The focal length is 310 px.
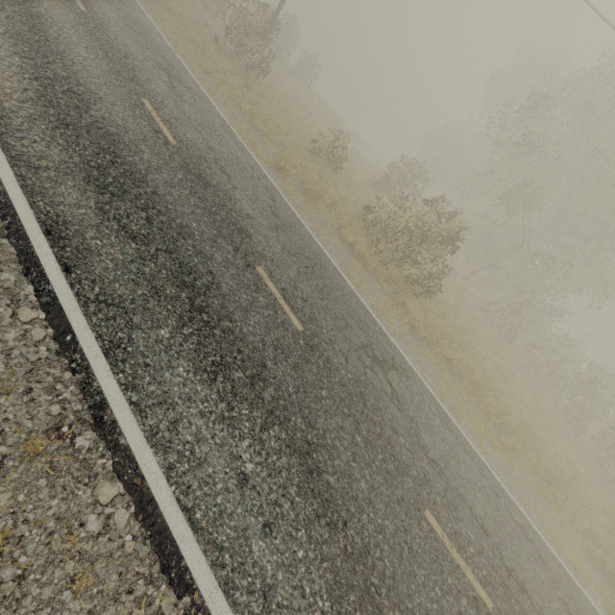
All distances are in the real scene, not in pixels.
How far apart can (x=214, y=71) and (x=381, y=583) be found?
1841 centimetres

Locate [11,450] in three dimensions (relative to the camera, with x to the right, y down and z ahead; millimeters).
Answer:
(-2909, 1400, 3018)

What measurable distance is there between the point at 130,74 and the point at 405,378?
11348 millimetres

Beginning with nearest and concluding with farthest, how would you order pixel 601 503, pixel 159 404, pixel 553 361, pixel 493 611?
pixel 159 404
pixel 493 611
pixel 601 503
pixel 553 361

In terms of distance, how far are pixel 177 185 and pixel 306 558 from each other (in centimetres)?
721

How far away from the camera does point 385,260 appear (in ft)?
44.9

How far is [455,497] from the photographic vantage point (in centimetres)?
646

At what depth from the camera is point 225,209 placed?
7.50 m

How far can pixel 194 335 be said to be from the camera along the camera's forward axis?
4.85 metres

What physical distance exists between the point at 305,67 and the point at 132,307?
109 feet

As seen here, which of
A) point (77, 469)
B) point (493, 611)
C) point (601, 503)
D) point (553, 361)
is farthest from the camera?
point (553, 361)

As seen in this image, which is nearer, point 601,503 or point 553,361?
point 601,503

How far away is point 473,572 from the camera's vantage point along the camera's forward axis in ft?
18.0

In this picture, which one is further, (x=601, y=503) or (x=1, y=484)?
(x=601, y=503)

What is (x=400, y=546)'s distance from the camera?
486cm

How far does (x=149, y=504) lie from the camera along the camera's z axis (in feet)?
11.0

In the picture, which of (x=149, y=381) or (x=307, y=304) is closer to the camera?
(x=149, y=381)

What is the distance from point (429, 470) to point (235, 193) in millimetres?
8128

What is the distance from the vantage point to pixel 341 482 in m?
4.89

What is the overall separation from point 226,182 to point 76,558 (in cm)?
798

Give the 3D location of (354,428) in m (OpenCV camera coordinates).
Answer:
(0.88, 2.27, 5.79)

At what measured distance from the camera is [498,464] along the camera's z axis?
358 inches
